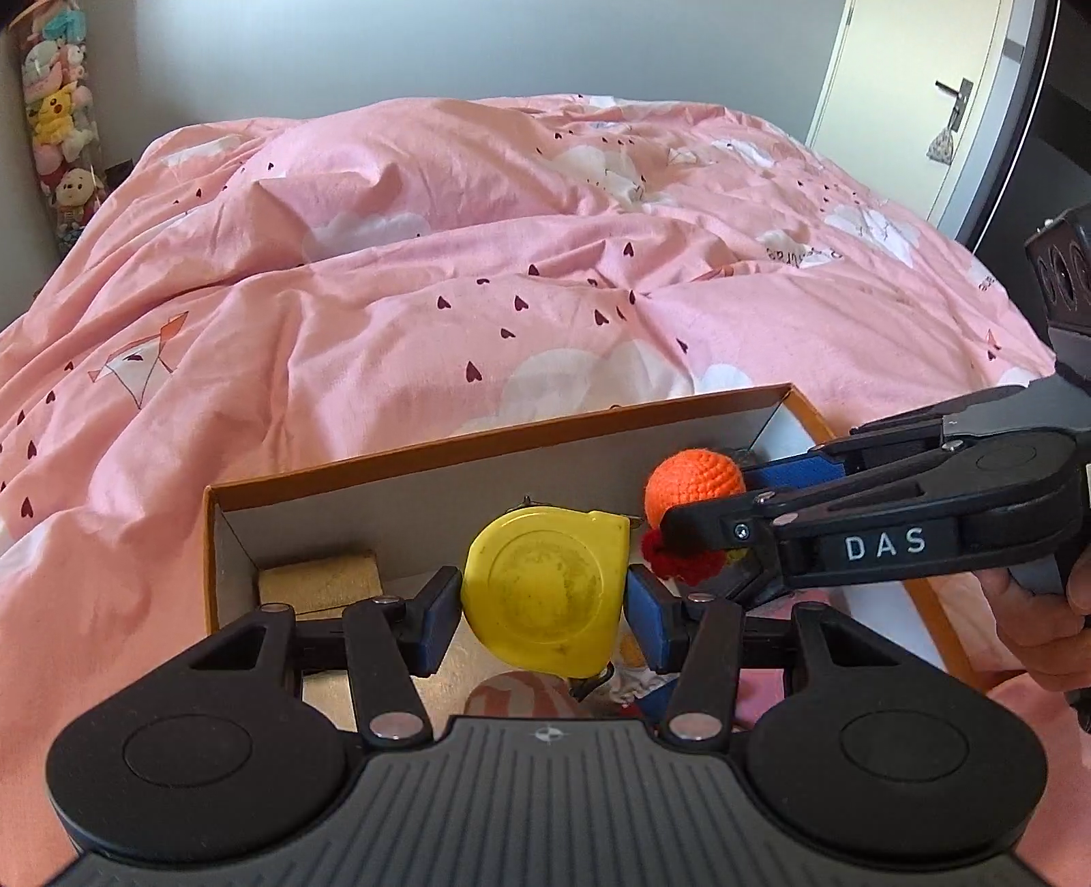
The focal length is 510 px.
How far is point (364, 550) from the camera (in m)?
0.223
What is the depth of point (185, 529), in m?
0.228
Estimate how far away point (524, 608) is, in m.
0.142
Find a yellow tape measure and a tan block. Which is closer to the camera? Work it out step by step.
Yellow tape measure: at (546, 594), depth ≈ 14.3 cm
Tan block: at (321, 584), depth ≈ 20.6 cm
Comparison: 14.3 < 20.6
Closer: yellow tape measure
